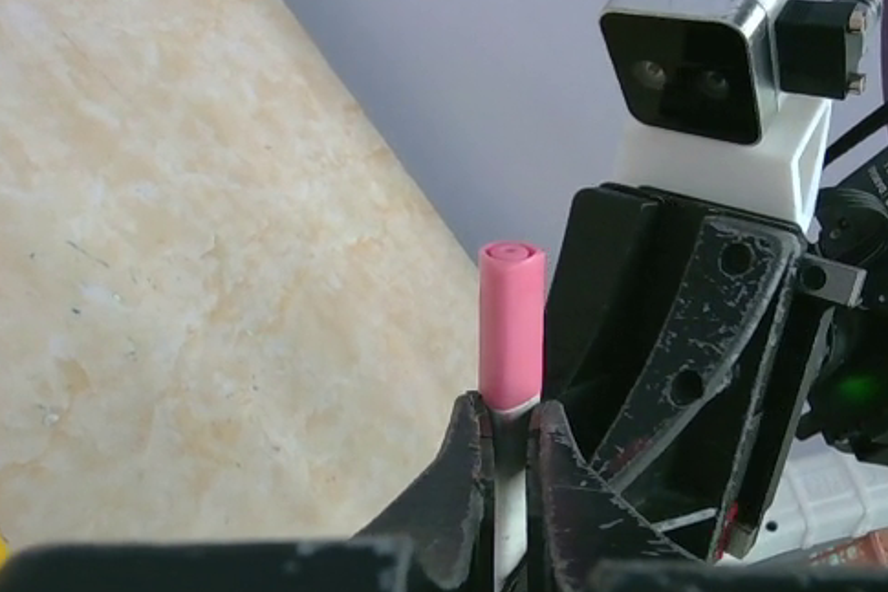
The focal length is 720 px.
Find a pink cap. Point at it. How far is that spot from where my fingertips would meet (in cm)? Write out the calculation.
Where the fingertips would meet: at (517, 417), depth ≈ 14.9 cm
Pink cap: at (509, 268), depth ≈ 12.4 cm
Ahead = object depth - fingertip depth = 12.4 - 14.9 = -2.5 cm
Right of the fingertips ≈ -0.1 cm
Down from the fingertips ≈ -2.9 cm
Straight-line distance = √(ahead² + right² + down²) = √((-2.5)² + (-0.1)² + (-2.9)²) = 3.8 cm
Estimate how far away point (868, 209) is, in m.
0.23
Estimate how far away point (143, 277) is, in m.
0.41
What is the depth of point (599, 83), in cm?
69.4
